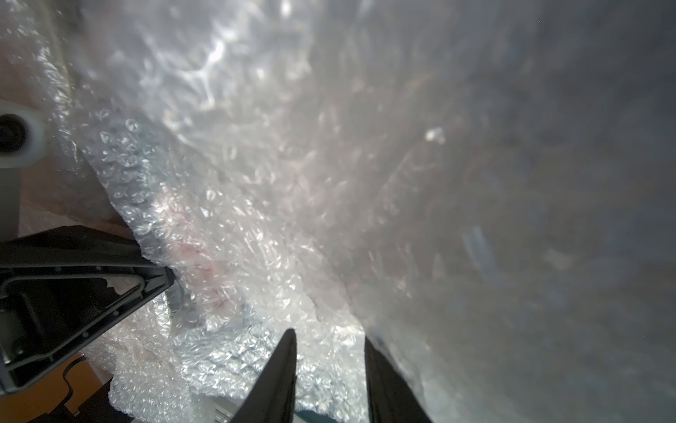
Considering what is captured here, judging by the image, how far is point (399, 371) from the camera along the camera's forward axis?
4.91 inches

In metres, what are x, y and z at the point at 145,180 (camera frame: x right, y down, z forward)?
(-0.094, -0.013, 0.119)

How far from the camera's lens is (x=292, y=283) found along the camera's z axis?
0.400 ft

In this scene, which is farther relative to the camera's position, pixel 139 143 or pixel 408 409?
pixel 139 143

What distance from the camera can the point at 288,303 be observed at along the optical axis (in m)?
0.124

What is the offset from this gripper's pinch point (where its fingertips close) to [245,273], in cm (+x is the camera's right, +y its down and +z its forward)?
(-4.6, -1.8, 3.0)

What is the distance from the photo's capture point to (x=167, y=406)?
210 millimetres

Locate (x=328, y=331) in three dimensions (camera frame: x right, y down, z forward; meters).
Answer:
(-0.002, 0.060, 0.123)

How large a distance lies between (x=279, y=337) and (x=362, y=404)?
57 millimetres

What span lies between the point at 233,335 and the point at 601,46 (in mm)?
188

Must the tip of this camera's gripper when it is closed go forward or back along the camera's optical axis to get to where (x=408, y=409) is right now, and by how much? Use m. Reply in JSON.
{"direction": "back", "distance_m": 0.036}

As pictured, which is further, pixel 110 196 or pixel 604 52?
pixel 110 196

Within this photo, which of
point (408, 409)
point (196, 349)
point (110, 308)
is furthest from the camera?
point (196, 349)

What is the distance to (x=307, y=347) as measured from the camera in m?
0.128

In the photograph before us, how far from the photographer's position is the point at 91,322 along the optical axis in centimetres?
13.1

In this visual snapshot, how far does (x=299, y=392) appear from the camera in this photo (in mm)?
138

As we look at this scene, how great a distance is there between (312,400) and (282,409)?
0.077 meters

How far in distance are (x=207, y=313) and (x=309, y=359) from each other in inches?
2.66

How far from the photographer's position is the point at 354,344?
12.1 cm

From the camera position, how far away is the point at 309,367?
0.132 metres

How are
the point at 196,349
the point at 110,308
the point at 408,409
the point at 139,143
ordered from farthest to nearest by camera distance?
the point at 196,349 > the point at 110,308 > the point at 139,143 > the point at 408,409

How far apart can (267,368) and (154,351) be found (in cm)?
17.8

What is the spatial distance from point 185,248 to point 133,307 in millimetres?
53

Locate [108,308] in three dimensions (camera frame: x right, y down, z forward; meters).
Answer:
(-0.127, 0.053, 0.134)

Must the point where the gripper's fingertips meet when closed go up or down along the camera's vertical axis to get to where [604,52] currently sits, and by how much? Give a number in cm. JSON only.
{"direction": "up", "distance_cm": 8.7}

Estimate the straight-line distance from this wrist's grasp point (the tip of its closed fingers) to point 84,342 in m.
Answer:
0.143

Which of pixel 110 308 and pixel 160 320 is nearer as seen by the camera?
pixel 110 308
